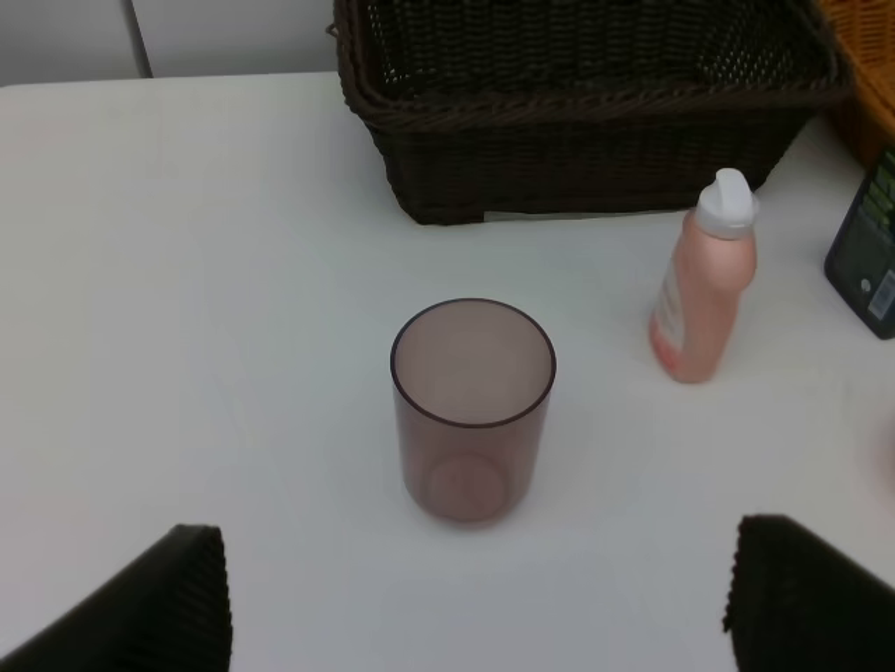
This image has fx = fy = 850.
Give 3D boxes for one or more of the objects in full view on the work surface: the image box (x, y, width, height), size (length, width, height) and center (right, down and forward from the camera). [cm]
translucent brown cup: [390, 298, 167, 226], [6.9, 6.7, 9.9], [0.9, 4.1, 39.1] cm
pink bottle: [649, 169, 108, 215], [4.0, 2.7, 11.6], [13.1, -2.2, 43.8] cm

